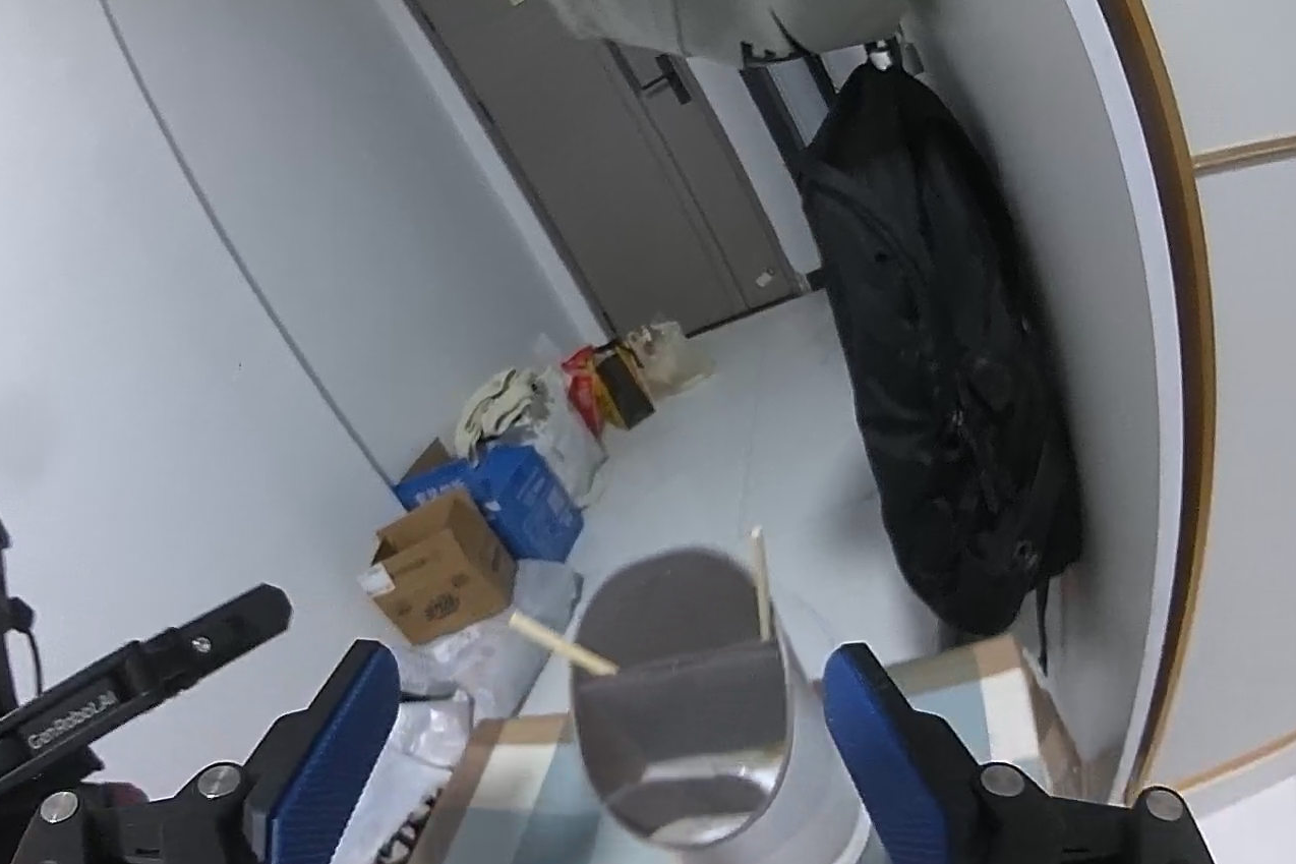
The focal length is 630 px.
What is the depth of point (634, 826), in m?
0.249
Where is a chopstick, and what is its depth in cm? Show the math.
Location: (521, 624)
Edges: (509, 618), (612, 673)
Size in the image = √((612 - 509)² + (673 - 618)²) = 117 px
Real size ≈ 5.6 cm
Distance = focal length × real size / size in the image = 630 × 5.6 / 117 = 30.2 cm
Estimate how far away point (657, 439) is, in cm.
189.4
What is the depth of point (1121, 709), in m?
0.342
